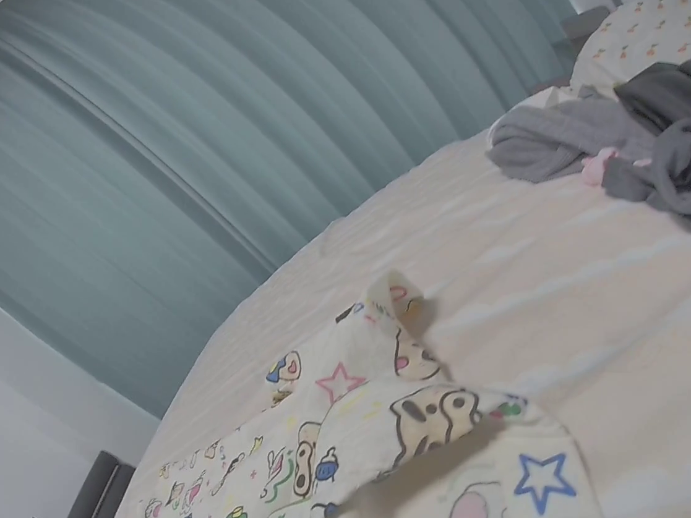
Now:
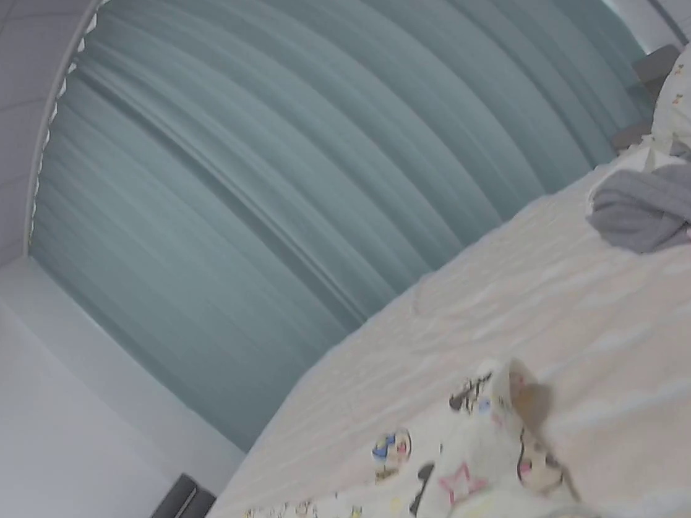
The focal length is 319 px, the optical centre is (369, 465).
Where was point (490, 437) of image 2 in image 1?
[364, 336]
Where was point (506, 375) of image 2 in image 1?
[384, 284]
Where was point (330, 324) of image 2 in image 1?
[243, 279]
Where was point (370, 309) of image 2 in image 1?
[281, 260]
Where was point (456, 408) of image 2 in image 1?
[339, 321]
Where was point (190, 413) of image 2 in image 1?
[102, 386]
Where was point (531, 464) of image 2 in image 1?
[407, 360]
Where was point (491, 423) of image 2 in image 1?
[364, 323]
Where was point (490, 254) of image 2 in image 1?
[398, 196]
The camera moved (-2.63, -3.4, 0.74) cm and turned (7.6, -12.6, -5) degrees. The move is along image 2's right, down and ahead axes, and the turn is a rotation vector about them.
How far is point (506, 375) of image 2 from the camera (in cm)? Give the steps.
In image 1: (384, 284)
Lens distortion: too large to triangulate
Estimated depth ≈ 20.6 cm
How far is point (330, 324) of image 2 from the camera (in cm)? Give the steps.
In image 1: (243, 279)
Lens distortion: too large to triangulate
Estimated depth ≈ 154.9 cm
